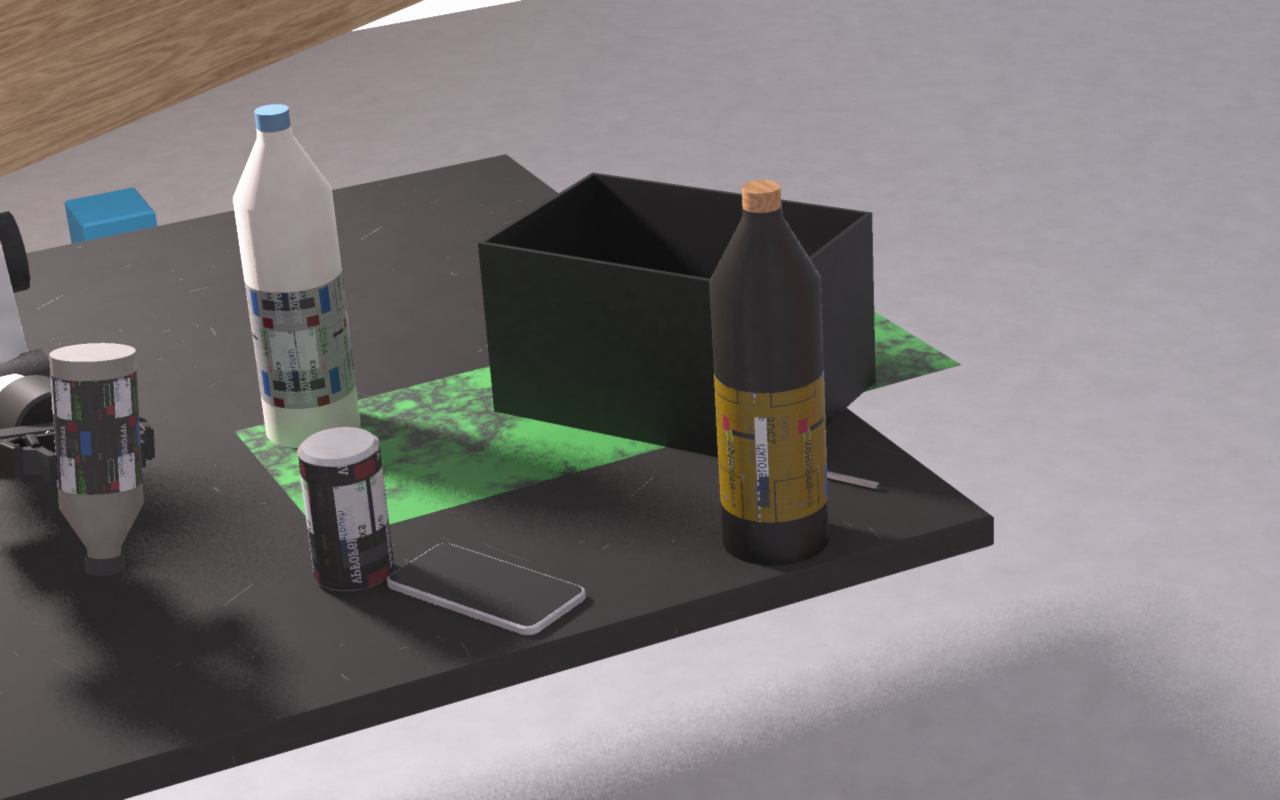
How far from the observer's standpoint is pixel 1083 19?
6376 mm

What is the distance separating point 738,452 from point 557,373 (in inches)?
12.59

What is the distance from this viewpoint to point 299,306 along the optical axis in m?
2.12

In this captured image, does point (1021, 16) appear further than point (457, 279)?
Yes

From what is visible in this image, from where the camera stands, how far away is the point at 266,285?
211.8 centimetres

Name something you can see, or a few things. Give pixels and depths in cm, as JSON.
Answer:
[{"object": "can", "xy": [346, 509], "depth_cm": 189.6}]

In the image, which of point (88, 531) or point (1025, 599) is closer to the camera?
point (88, 531)

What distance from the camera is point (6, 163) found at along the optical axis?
18.846 ft

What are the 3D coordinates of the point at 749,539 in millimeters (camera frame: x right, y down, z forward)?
(89, 113, 1927)

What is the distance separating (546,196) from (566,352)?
0.63m

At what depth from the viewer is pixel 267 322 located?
7.004 feet

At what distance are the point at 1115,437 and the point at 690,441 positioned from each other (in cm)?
213.8

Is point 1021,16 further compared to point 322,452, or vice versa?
point 1021,16

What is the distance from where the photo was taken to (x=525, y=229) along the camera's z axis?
2.21 meters

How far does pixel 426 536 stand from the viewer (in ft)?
6.60

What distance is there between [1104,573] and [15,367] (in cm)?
210.6

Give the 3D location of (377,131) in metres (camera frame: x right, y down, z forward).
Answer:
(-0.650, -0.665, 5.879)

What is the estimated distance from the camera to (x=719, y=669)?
138.01 inches
